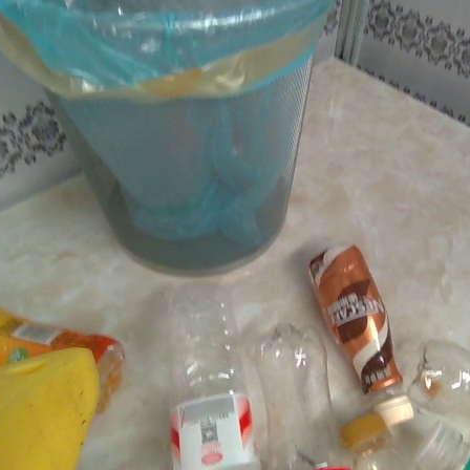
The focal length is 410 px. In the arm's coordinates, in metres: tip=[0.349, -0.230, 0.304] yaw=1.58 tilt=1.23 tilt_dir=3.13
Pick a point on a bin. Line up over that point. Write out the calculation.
Bin: pixel (199, 166)
Where the gripper would land: below the picture
Offset right in the picture ≈ -0.065 m
Offset up in the picture ≈ 0.223 m
Picture right, in the arm's axes = (cos(yaw), sin(yaw)) = (cos(1.58), sin(1.58)) = (-0.009, 1.000)
Picture up, in the arm's axes = (-sin(yaw), cos(yaw)) = (-1.000, -0.009)
Move = offset right × picture right + offset up × picture up = -0.065 × (-0.009, 1.000) + 0.223 × (-1.000, -0.009) = (-0.222, -0.067) m
New position = tip + move = (0.349, -0.230) + (-0.222, -0.067) = (0.127, -0.297) m
Length of the move = √((-0.222)² + (-0.067)²) = 0.232 m
Already lined up (within 0.02 m)? 0.232 ≥ 0.02, so no
